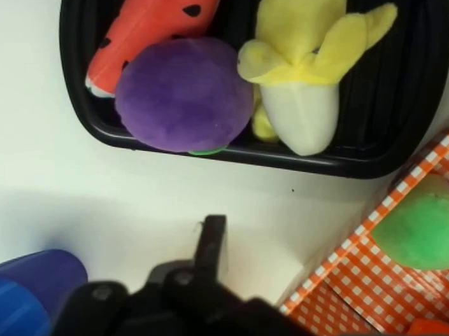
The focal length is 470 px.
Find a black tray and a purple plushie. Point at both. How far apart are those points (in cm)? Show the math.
Black tray: pixel (438, 61), depth ~ 29.5 cm
Purple plushie: pixel (185, 94), depth ~ 26.9 cm
Difference across the image ~ 15.7 cm
Depth difference = 29.5 - 26.9 = 2.6 cm
Straight-line distance = sqrt(difference across the image**2 + depth difference**2) = sqrt(15.7**2 + 2.6**2) = 15.9 cm
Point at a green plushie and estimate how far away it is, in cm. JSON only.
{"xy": [427, 224], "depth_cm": 28.7}
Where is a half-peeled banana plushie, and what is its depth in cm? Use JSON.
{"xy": [302, 1], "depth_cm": 27.1}
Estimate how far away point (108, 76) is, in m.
0.309
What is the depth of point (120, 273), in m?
0.385
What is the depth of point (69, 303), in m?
0.105
